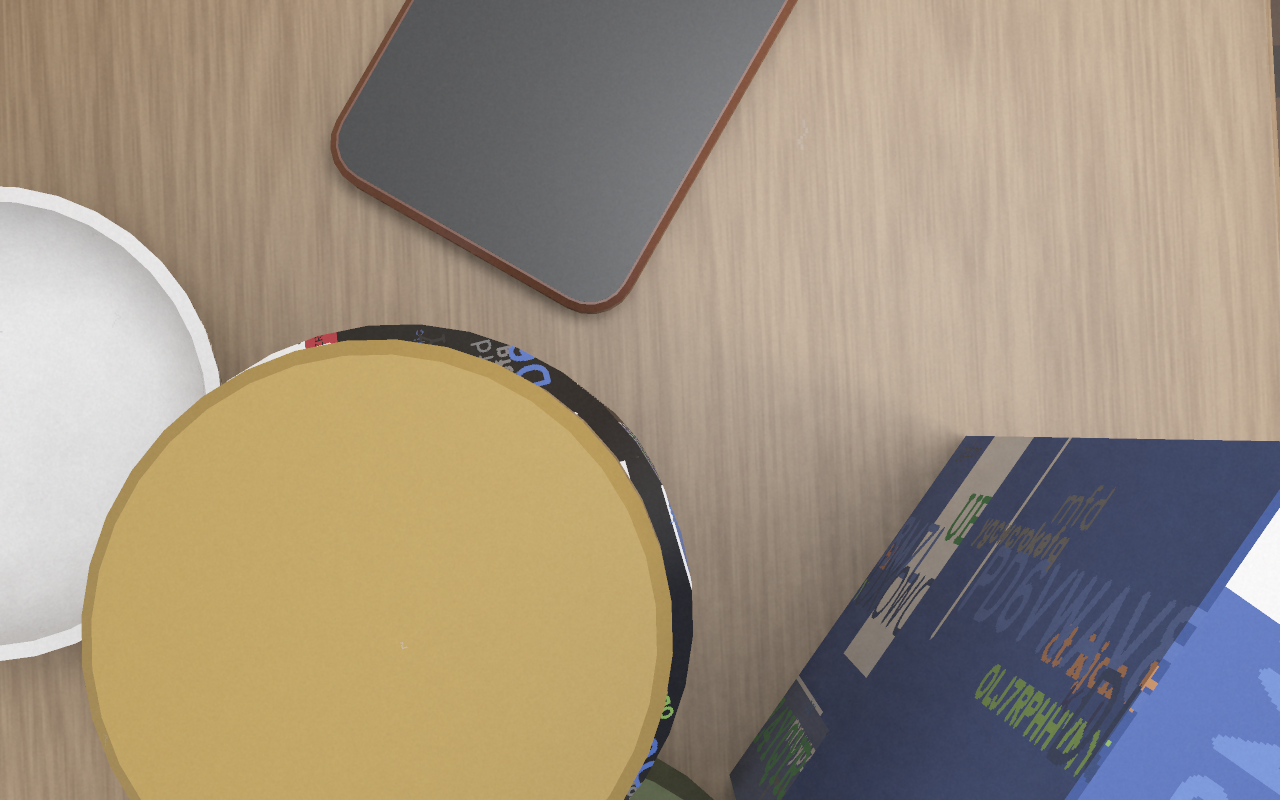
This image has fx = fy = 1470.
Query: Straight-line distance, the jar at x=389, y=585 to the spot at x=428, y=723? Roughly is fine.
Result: 2 cm
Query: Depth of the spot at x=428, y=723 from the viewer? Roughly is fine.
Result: 18 cm
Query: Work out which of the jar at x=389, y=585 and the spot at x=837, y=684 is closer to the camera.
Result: the jar at x=389, y=585
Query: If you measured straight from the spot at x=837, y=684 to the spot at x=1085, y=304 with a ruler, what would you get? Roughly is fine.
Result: 10 cm
